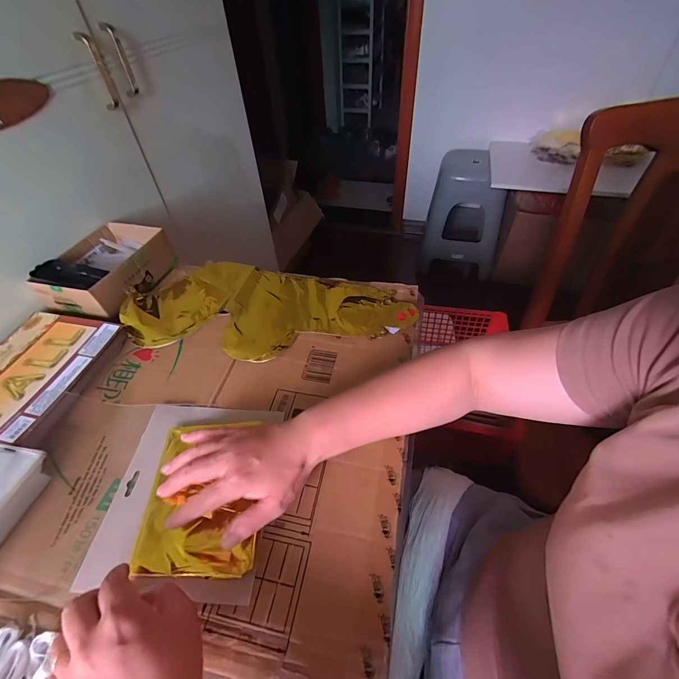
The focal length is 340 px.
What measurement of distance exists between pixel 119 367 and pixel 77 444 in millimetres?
127

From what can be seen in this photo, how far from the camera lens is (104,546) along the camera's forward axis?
0.337 m

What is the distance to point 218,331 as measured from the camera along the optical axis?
1.747ft

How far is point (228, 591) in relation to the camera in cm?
31.0

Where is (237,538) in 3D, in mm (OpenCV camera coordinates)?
(-91, 178, 306)

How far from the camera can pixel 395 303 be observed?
0.559 meters

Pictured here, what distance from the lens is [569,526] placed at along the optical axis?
242 mm

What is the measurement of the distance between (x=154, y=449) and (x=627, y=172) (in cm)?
243.5

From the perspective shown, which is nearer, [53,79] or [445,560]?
[445,560]

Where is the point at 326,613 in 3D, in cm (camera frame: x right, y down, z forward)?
(-1.2, 24.0, 30.1)

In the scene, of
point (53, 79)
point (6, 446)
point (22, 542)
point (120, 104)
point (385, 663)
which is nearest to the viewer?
point (385, 663)

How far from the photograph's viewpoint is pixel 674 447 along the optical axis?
202 mm

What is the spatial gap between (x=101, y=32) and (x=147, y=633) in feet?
2.816

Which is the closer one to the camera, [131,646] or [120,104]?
[131,646]

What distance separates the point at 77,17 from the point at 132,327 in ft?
1.652

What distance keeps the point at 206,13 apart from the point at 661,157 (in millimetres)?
1063

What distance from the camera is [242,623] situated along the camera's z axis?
0.297 meters

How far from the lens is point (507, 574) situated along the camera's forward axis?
1.157 ft

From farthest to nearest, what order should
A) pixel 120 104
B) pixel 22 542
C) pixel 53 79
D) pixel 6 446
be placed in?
pixel 120 104, pixel 53 79, pixel 6 446, pixel 22 542

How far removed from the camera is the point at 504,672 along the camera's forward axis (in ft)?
1.003

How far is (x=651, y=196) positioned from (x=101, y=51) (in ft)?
3.594

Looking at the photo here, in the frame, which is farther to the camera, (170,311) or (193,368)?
(170,311)

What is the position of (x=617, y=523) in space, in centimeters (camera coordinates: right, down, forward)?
(17.3, 11.4, 21.3)
